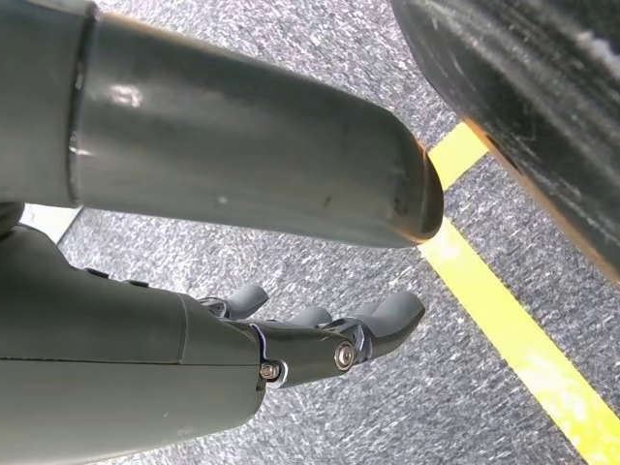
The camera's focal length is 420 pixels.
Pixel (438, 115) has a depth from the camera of 76.1 centimetres.
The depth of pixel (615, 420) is 57.5 centimetres.
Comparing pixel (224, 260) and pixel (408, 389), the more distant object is pixel (224, 260).
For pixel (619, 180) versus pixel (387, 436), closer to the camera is pixel (619, 180).
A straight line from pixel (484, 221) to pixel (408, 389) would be 32.2 centimetres long.
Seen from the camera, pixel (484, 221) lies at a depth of 69.7 centimetres.
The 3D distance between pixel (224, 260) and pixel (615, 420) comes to 79.7 centimetres.
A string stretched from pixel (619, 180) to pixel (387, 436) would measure 80.0 centimetres.
